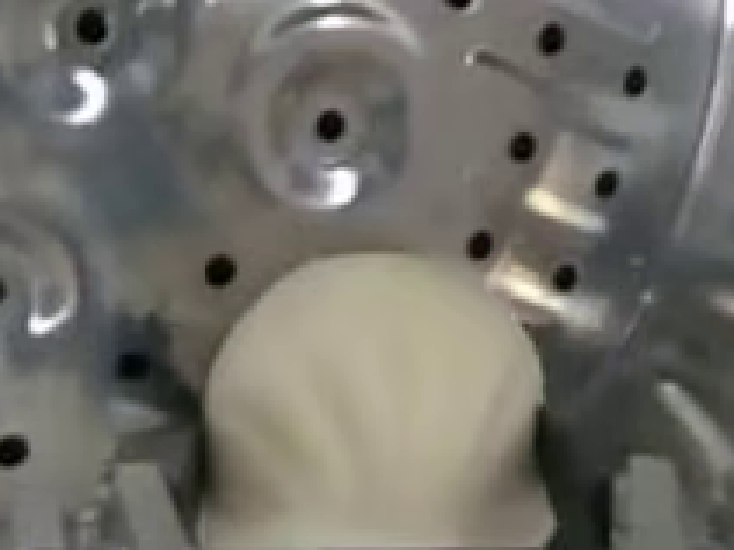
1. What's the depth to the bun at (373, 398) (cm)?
23.0
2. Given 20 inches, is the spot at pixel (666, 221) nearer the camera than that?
Yep.
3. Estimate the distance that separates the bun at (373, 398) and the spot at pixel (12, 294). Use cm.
7.3
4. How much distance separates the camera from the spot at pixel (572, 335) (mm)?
268
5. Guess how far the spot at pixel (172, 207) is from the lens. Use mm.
218
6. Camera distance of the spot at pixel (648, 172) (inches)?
10.3
